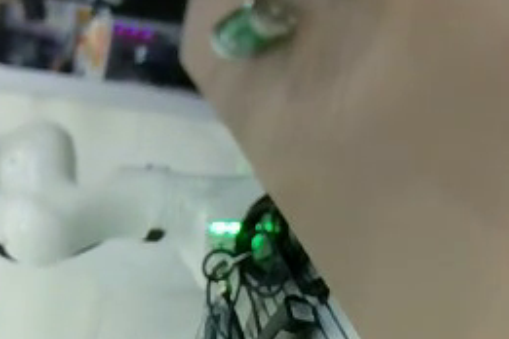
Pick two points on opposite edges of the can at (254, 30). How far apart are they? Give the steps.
Real size ≈ 5.2 cm
Edges: (240, 9), (267, 49)
Apparent size = sqrt((267 - 240)^2 + (49 - 9)^2) = 48 px
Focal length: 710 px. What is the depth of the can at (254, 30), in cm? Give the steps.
Distance from the camera = focal length * real size / apparent size = 710 * 5.2 / 48 = 76.9 cm
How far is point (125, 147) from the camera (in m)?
2.078
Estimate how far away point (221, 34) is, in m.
0.762
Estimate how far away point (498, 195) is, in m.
0.367
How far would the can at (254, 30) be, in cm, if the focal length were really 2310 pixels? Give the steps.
Distance from the camera = focal length * real size / apparent size = 2310 * 5.2 / 48 = 250.2 cm
